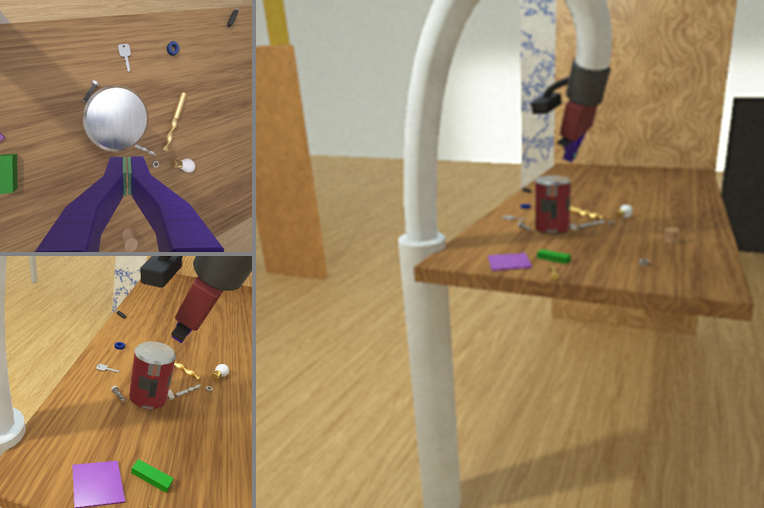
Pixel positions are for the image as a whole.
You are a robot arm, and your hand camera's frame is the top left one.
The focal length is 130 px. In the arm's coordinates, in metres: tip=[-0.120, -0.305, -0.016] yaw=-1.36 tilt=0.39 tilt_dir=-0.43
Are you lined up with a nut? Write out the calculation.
Nut: at (156, 164)
Where the gripper would land: (116, 151)
Error right in the image ~ 0.101 m
Error up in the image ~ -0.064 m
Image right, in the arm's axes = (cos(yaw), sin(yaw)) = (cos(-1.36), sin(-1.36)) = (0.209, -0.978)
Image up, in the arm's axes = (-sin(yaw), cos(yaw)) = (0.978, 0.209)
Move = error right * image right + error up * image up = 0.101 * (0.209, -0.978) + (-0.064) * (0.978, 0.209) = (-0.041, -0.112) m
New position = tip + move = (-0.120, -0.305) + (-0.041, -0.112) = (-0.161, -0.417) m
Length of the move = sqrt((-0.041)**2 + (-0.112)**2) = 0.119 m
Lined up (within 0.02 m)? 0.119 >= 0.02, so no
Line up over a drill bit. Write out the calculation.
Drill bit: at (144, 149)
Where the gripper would land: (116, 151)
Error right in the image ~ 0.074 m
Error up in the image ~ -0.027 m
Image right, in the arm's axes = (cos(yaw), sin(yaw)) = (cos(-1.36), sin(-1.36)) = (0.209, -0.978)
Image up, in the arm's axes = (-sin(yaw), cos(yaw)) = (0.978, 0.209)
Move = error right * image right + error up * image up = 0.074 * (0.209, -0.978) + (-0.027) * (0.978, 0.209) = (-0.011, -0.078) m
New position = tip + move = (-0.120, -0.305) + (-0.011, -0.078) = (-0.131, -0.383) m
Length of the move = sqrt((-0.011)**2 + (-0.078)**2) = 0.079 m
Already lined up (within 0.02 m)? 0.079 >= 0.02, so no
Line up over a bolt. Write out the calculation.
Bolt: at (91, 90)
Where the gripper would land: (116, 151)
Error right in the image ~ -0.026 m
Error up in the image ~ 0.088 m
Image right, in the arm's axes = (cos(yaw), sin(yaw)) = (cos(-1.36), sin(-1.36)) = (0.209, -0.978)
Image up, in the arm's axes = (-sin(yaw), cos(yaw)) = (0.978, 0.209)
Move = error right * image right + error up * image up = -0.026 * (0.209, -0.978) + 0.088 * (0.978, 0.209) = (0.081, 0.044) m
New position = tip + move = (-0.120, -0.305) + (0.081, 0.044) = (-0.039, -0.261) m
Length of the move = sqrt(0.081**2 + 0.044**2) = 0.092 m
Already lined up (within 0.02 m)? 0.092 >= 0.02, so no
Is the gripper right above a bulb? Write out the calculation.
Bulb: at (184, 164)
Where the gripper would land: (116, 151)
Error right in the image ~ 0.155 m
Error up in the image ~ -0.062 m
Image right, in the arm's axes = (cos(yaw), sin(yaw)) = (cos(-1.36), sin(-1.36)) = (0.209, -0.978)
Image up, in the arm's axes = (-sin(yaw), cos(yaw)) = (0.978, 0.209)
Move = error right * image right + error up * image up = 0.155 * (0.209, -0.978) + (-0.062) * (0.978, 0.209) = (-0.028, -0.165) m
New position = tip + move = (-0.120, -0.305) + (-0.028, -0.165) = (-0.148, -0.470) m
Length of the move = sqrt((-0.028)**2 + (-0.165)**2) = 0.167 m
Lined up (within 0.02 m)? 0.167 >= 0.02, so no
